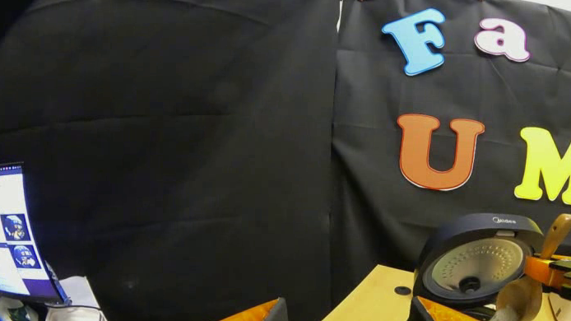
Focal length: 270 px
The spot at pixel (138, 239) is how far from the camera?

612 mm

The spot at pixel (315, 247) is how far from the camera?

985 mm

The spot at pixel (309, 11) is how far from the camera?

865 mm

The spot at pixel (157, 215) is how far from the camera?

650 mm

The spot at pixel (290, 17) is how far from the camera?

819 mm

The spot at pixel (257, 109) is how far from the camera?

810 mm

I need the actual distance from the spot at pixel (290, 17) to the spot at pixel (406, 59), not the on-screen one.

478 mm

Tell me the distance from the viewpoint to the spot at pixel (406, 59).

876 mm

